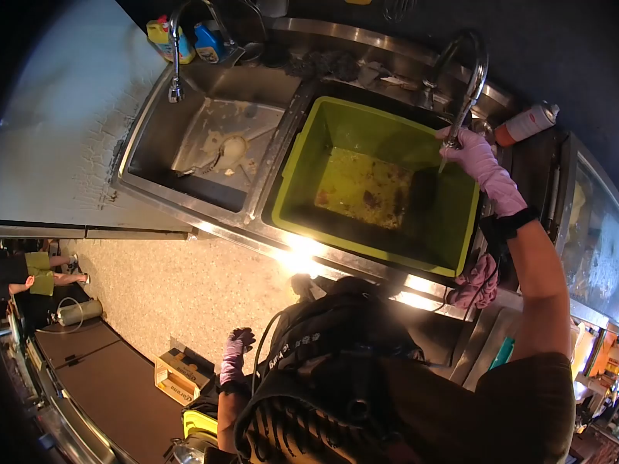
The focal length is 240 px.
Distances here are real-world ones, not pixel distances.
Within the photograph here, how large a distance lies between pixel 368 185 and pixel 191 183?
0.65 metres

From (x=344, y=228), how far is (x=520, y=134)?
604mm

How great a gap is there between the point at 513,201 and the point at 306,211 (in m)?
0.61

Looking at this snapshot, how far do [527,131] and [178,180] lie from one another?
3.756 feet

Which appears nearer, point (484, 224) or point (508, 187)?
point (508, 187)

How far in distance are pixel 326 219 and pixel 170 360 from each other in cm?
133.4

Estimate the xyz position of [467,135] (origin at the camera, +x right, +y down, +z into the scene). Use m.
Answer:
(0.257, -0.166, 0.310)

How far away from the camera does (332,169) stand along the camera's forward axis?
2.484 feet

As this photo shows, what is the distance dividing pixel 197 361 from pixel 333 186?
1397mm

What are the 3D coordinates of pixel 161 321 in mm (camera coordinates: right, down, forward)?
(-1046, 594, 1326)

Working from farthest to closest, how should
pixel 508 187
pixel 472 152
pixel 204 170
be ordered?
pixel 204 170 → pixel 472 152 → pixel 508 187

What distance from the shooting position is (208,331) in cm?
128.3

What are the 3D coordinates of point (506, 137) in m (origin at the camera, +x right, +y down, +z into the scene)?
(0.498, -0.257, 0.424)

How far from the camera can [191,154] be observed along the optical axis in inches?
32.14

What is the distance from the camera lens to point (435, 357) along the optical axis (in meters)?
0.60

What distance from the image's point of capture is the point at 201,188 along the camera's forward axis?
2.683 feet

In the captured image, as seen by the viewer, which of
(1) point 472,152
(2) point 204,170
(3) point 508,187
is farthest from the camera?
(2) point 204,170

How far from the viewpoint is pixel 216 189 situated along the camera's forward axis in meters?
0.82

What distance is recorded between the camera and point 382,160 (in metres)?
0.74

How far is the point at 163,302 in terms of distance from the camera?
134.3 cm

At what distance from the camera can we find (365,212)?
73.9cm

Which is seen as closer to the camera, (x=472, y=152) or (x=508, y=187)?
(x=508, y=187)
